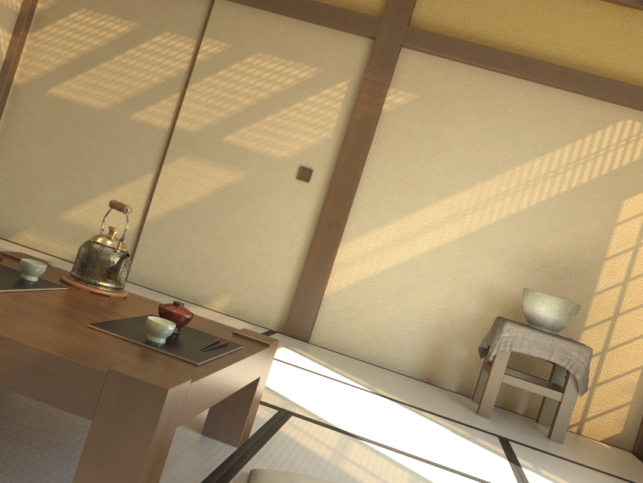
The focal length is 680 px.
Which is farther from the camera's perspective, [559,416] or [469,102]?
[469,102]

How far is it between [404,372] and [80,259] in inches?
120

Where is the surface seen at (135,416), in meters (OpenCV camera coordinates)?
(-0.36, 0.34, 1.33)

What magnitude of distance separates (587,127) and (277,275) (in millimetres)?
2413

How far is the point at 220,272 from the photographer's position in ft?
16.5

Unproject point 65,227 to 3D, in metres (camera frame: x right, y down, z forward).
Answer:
(-1.97, -0.11, 5.25)

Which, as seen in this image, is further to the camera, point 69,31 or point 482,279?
point 69,31

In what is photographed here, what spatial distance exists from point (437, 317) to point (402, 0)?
2262 millimetres

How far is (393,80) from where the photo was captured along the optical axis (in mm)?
4881

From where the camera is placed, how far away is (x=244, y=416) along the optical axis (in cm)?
218

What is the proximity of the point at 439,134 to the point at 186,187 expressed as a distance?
190cm

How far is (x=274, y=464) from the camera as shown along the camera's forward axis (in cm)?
213

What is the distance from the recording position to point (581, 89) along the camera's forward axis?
181 inches

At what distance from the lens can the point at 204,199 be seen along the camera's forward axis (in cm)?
506

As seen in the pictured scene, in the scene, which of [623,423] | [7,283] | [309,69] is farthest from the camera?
[309,69]

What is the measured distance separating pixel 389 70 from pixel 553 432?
2641 millimetres

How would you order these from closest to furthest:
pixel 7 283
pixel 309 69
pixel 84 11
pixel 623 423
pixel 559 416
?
pixel 7 283 < pixel 559 416 < pixel 623 423 < pixel 309 69 < pixel 84 11

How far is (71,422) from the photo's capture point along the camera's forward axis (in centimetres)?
197

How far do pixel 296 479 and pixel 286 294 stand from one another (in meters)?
3.12

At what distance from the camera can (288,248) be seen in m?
4.94

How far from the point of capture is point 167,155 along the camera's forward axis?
512cm

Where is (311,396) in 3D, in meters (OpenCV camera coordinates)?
(-0.05, 0.73, 3.21)
